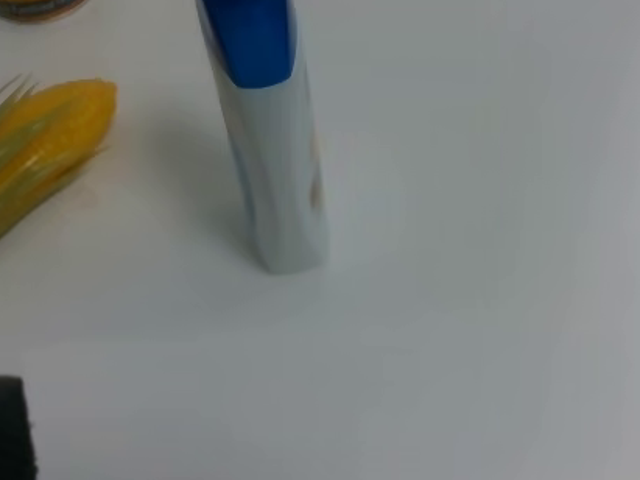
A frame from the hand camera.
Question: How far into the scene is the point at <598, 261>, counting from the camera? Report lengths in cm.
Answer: 42.3 cm

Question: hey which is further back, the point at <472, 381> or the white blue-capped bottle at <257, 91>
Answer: the point at <472, 381>

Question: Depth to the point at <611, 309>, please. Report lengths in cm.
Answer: 40.9 cm

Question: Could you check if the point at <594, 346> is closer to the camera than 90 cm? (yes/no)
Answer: yes

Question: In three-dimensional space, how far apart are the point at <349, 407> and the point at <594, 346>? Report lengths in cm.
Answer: 10.8 cm

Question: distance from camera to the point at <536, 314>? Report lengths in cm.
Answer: 41.0 cm

